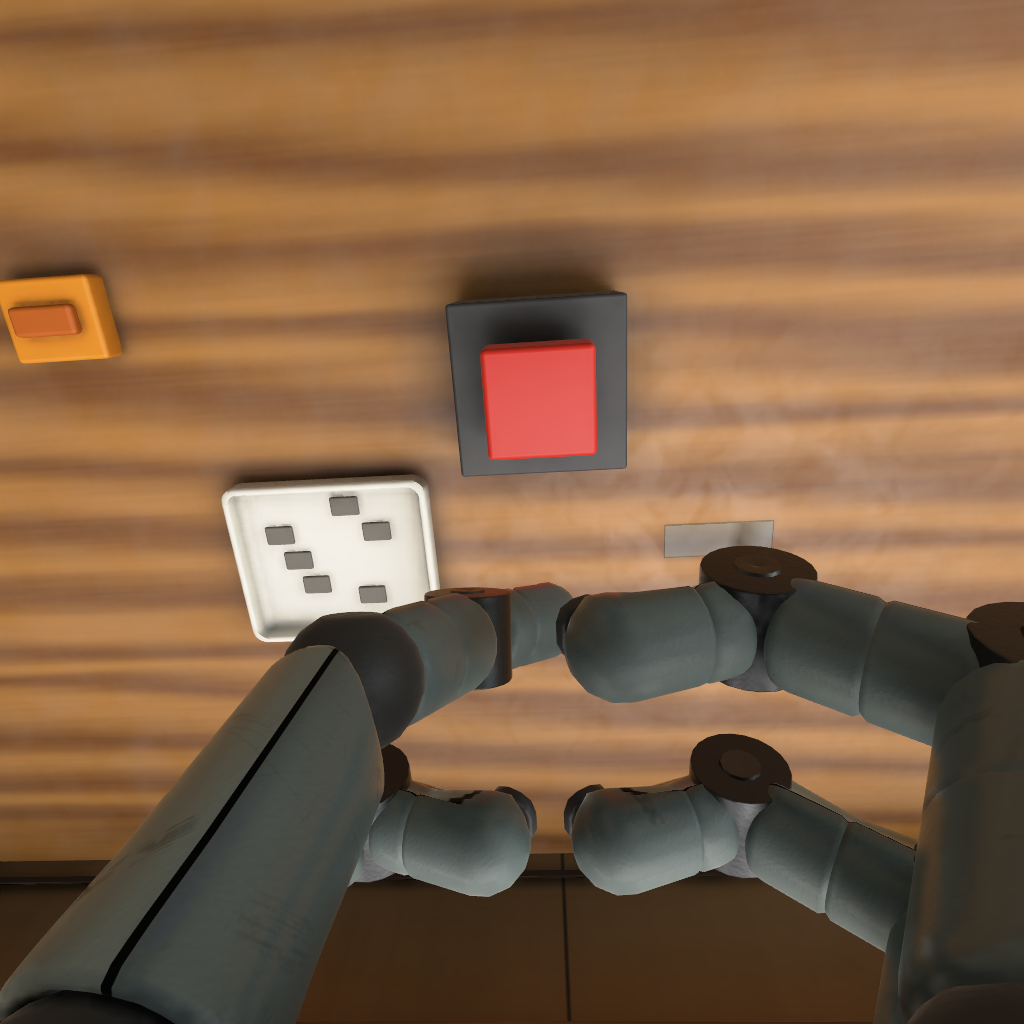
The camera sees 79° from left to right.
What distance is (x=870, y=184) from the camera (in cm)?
35.7

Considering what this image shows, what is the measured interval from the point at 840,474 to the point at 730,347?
11.8cm

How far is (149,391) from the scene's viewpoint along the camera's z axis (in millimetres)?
417

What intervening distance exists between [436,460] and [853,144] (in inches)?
12.12

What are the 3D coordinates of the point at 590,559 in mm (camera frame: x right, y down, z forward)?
(57, 34, 449)

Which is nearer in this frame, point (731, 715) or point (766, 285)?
point (766, 285)

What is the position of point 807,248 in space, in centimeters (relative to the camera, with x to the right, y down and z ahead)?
(17.6, -15.7, 37.0)

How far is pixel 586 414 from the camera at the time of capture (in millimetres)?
319

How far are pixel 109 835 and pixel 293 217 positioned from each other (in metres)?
0.560

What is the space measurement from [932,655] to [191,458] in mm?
454

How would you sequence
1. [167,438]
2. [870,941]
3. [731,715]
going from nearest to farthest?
[870,941] → [167,438] → [731,715]

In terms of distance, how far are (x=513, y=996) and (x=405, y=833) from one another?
57.3cm

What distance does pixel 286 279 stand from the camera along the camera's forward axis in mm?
388

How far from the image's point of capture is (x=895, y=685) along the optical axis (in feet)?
0.243

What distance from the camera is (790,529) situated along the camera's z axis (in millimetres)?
434

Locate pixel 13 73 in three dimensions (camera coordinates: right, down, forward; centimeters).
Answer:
(-28.3, -24.9, 35.4)

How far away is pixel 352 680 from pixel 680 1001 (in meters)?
0.624

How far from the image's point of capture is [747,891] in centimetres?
61.4

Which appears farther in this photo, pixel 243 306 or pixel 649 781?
pixel 649 781

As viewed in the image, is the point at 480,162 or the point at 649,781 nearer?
the point at 480,162

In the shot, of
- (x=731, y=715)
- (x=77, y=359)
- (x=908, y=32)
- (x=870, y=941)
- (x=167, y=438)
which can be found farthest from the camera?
(x=731, y=715)

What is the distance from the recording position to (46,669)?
50.2cm

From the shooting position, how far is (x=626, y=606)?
3.30 inches
